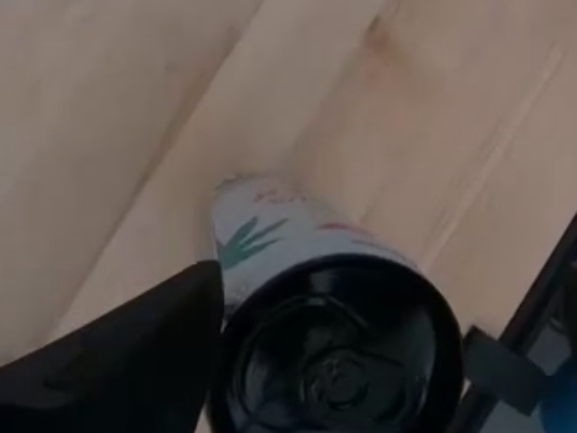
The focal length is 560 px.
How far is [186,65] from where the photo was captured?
0.252 m

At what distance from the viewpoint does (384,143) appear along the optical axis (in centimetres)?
27.5

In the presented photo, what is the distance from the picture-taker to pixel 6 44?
0.239m

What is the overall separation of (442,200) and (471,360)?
3.53 inches

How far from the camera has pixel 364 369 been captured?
11.9 cm

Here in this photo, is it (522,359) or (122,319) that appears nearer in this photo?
(122,319)

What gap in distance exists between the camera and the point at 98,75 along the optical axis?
0.247 meters

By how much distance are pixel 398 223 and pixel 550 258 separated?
0.096 m

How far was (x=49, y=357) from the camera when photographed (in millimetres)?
69

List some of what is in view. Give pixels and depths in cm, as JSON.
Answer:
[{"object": "white can", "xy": [317, 317], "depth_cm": 11.7}]

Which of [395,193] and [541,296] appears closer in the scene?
[395,193]

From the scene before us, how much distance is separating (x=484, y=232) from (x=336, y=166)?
90 millimetres

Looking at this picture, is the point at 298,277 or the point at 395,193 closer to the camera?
the point at 298,277

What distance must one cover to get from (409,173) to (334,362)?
0.178 metres

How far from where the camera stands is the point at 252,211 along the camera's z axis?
0.186m

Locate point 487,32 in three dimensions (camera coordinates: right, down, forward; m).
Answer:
(0.101, -0.094, 0.272)

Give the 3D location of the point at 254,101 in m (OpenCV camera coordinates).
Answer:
(-0.015, -0.053, 0.260)

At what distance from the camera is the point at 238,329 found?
0.116 metres
